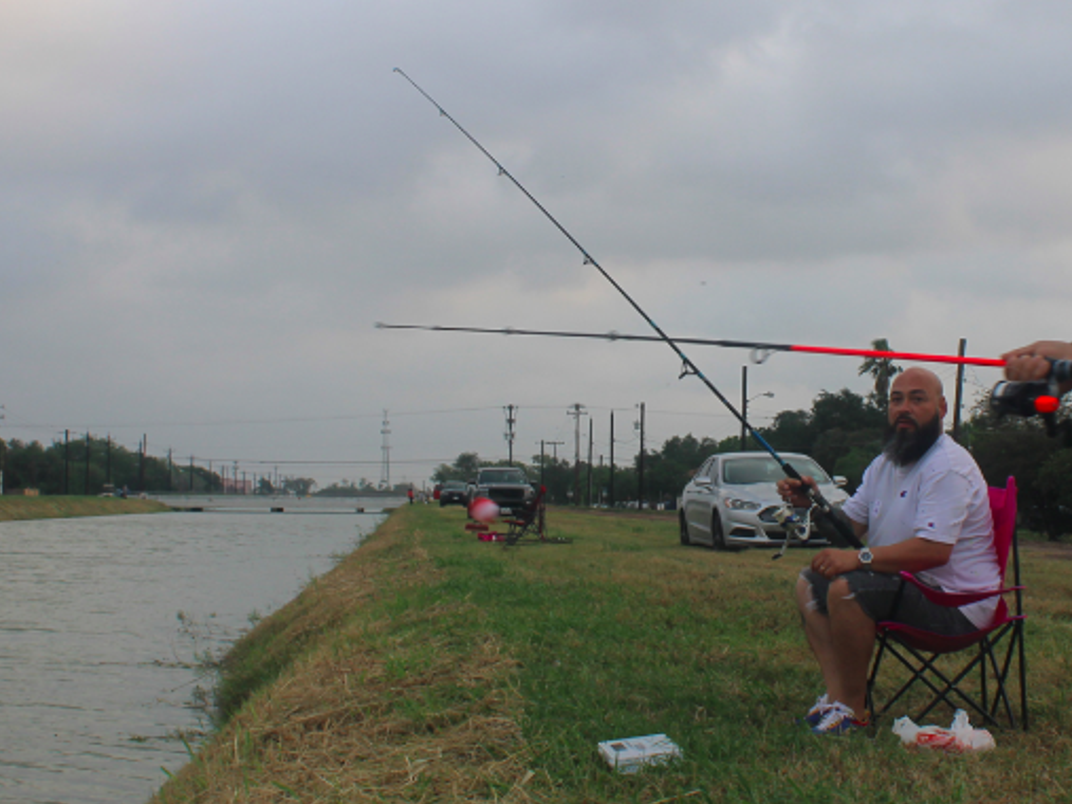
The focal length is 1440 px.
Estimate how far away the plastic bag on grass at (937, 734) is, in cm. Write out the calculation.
Opposite edges: (892, 732), (991, 732)
Real size ≈ 31.2 cm
Size in the image = 991 - 892 = 99 px
Depth = focal length * real size / size in the image = 1440 * 31.2 / 99 = 453.8 cm
